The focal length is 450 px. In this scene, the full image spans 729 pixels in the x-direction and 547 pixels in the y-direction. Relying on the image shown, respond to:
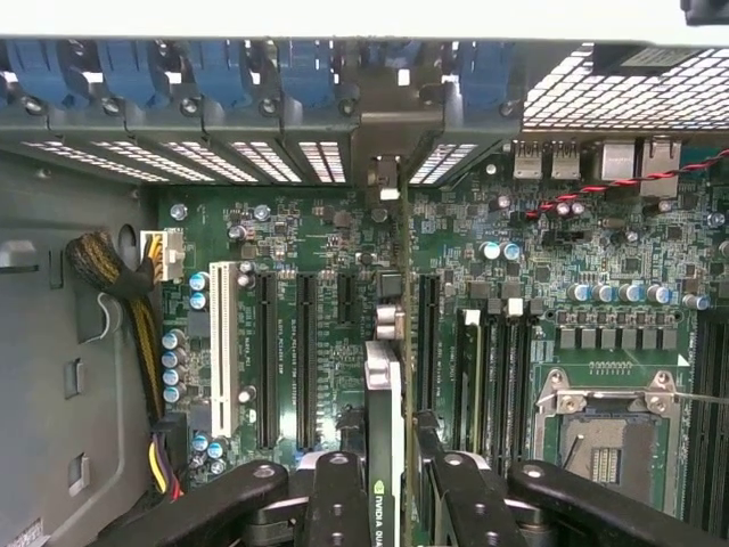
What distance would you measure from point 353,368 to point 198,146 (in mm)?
136

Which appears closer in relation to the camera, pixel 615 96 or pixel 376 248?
pixel 615 96

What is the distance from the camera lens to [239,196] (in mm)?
226

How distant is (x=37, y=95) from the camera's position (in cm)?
10.6

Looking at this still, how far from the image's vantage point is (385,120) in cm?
11.7

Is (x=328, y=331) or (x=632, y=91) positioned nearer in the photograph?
(x=632, y=91)

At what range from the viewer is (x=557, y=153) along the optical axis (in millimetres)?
208

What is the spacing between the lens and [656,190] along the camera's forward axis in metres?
0.196

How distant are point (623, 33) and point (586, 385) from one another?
198 mm

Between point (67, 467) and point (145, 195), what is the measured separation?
12.6cm

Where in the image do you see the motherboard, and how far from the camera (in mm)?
(302, 234), 227 mm

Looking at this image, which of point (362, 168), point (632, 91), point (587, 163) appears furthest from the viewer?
point (587, 163)

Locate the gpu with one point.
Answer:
[383,393]

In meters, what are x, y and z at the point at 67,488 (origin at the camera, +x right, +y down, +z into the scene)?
(-0.113, 0.080, 0.170)

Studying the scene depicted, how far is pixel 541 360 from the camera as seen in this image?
0.758 feet

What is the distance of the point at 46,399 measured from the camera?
0.516ft

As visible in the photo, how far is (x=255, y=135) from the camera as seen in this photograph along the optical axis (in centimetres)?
12.2

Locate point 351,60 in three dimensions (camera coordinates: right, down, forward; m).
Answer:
(-0.003, -0.054, 0.111)

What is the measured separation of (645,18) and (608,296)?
0.561 feet
